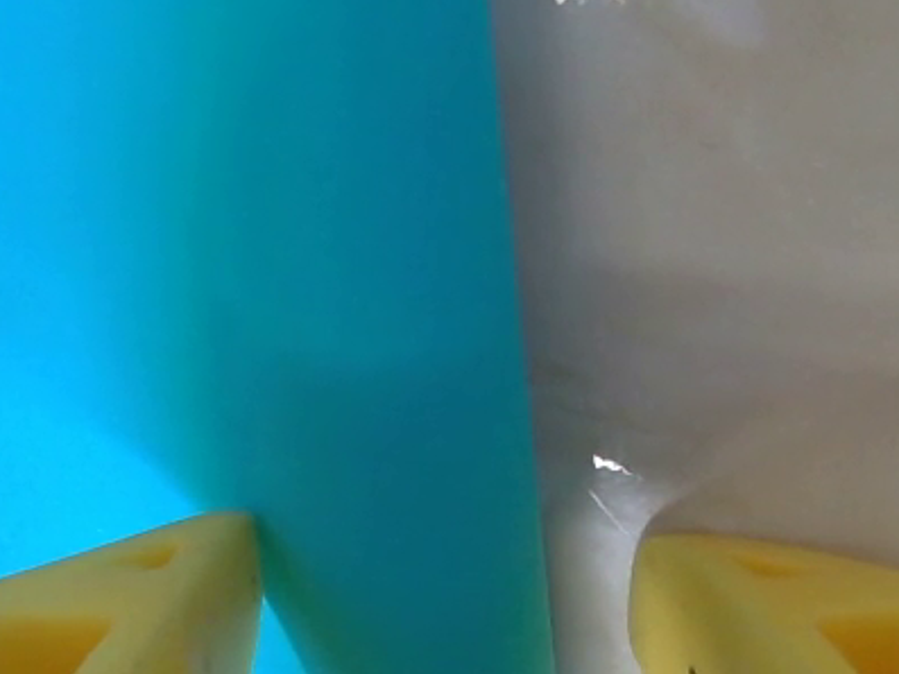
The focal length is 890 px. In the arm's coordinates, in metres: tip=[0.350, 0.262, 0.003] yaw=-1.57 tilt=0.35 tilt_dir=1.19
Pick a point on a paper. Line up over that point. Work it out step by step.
Paper: pixel (168, 121)
Going straight down, the gripper lands at: (466, 553)
Offset right in the image ≈ -0.028 m
Offset up in the image ≈ 0.046 m
Image right, in the arm's axes = (cos(yaw), sin(yaw)) = (cos(-1.57), sin(-1.57)) = (0.001, -1.000)
Image up, in the arm's axes = (-sin(yaw), cos(yaw)) = (1.000, 0.001)
Move = offset right · image right + offset up · image up = -0.028 · (0.001, -1.000) + 0.046 · (1.000, 0.001) = (0.046, 0.028) m
New position = tip + move = (0.350, 0.262) + (0.046, 0.028) = (0.396, 0.290) m
Distance to move = √(0.046² + 0.028²) = 0.054 m
Already lined up (within 0.02 m)? 0.054 ≥ 0.02, so no
